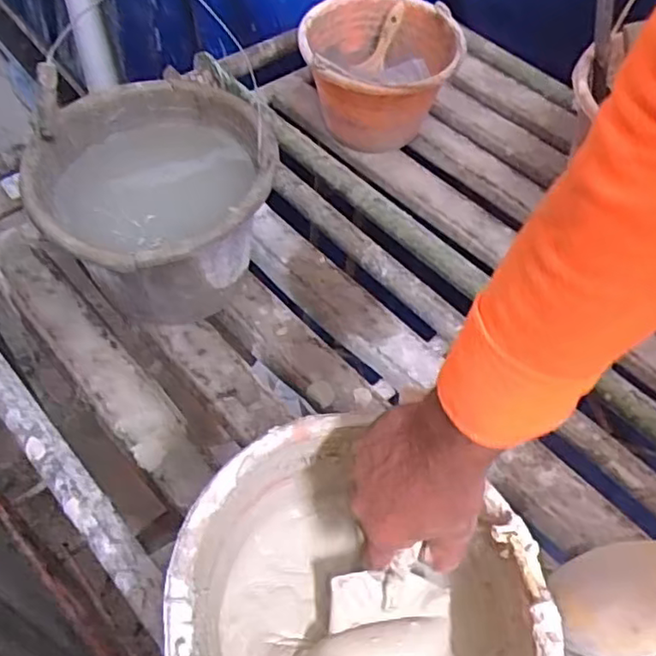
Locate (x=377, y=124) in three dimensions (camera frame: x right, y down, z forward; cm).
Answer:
(7.7, -32.0, 101.7)

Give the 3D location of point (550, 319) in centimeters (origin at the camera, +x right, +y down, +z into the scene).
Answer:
(11.5, -0.5, 33.6)

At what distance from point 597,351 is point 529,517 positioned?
42.4 centimetres

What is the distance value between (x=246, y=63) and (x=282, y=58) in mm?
103

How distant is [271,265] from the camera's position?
36.11 inches

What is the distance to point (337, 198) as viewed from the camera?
3.311 feet

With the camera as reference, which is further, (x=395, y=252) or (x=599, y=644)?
(x=395, y=252)

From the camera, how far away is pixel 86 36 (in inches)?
91.54

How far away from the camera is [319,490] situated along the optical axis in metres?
0.603

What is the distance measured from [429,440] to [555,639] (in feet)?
0.514

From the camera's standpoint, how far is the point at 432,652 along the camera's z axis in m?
0.499

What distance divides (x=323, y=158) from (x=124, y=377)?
498mm

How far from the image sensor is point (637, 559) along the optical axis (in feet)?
2.108

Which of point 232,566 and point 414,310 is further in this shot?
point 414,310

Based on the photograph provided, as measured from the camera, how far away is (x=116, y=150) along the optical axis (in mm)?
837

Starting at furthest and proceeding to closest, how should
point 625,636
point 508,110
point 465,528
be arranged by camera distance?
point 508,110 > point 625,636 > point 465,528

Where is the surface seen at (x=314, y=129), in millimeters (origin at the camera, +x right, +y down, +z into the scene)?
(-23, -343, 1118)

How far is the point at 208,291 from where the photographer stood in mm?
792

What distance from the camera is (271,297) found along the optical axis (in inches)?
34.34

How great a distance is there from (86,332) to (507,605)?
0.590m

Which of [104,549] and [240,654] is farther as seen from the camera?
[104,549]

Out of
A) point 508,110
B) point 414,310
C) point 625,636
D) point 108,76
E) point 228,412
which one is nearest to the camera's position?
point 625,636

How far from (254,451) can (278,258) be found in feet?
1.471
